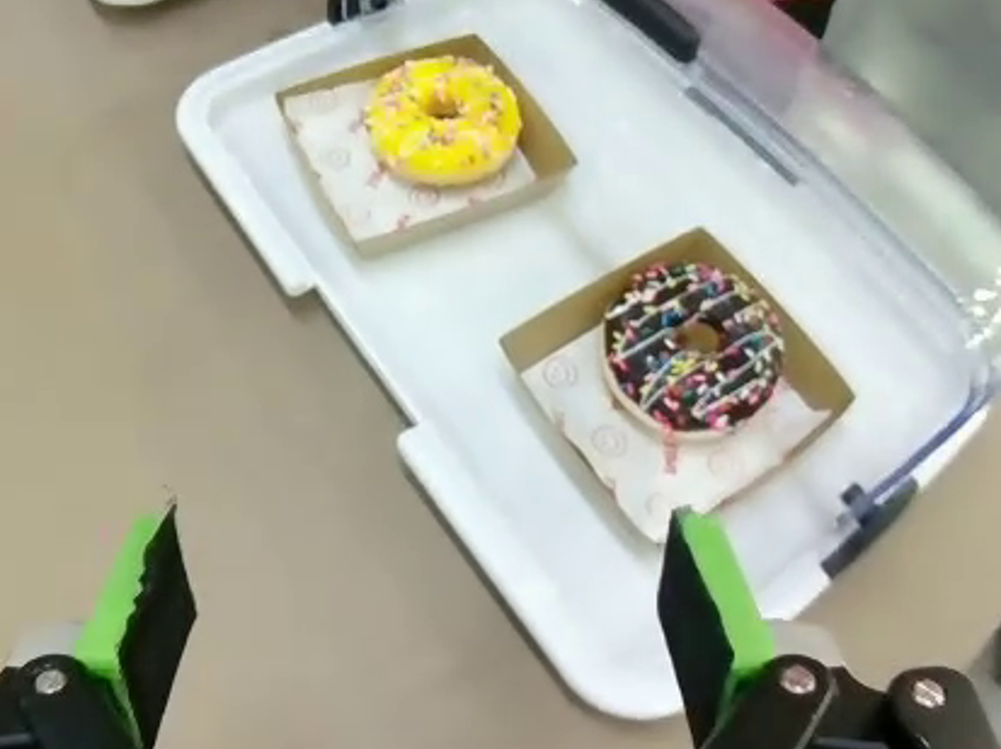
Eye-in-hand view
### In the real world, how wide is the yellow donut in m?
0.09 m

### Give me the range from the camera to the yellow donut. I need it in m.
0.54 m

